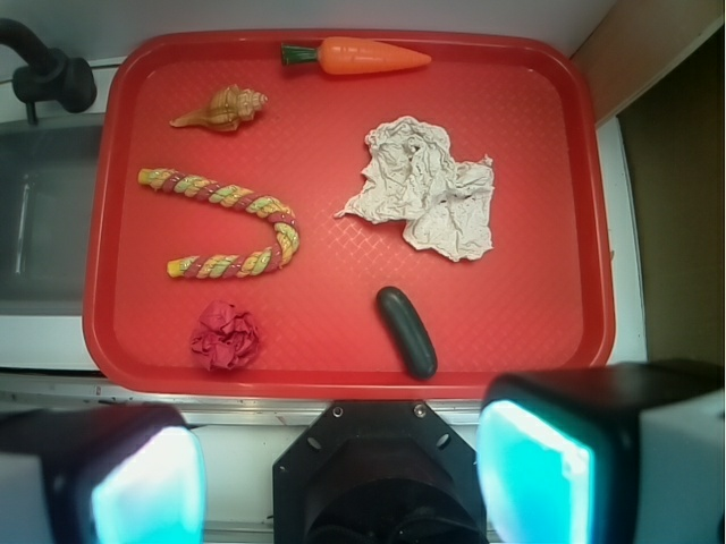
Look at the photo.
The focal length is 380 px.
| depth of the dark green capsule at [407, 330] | 0.27 meters |
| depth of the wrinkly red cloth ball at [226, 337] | 0.26 meters |
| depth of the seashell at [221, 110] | 0.29 meters |
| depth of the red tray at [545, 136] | 0.31 meters |
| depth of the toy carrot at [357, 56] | 0.30 meters |
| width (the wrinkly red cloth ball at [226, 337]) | 0.05 meters |
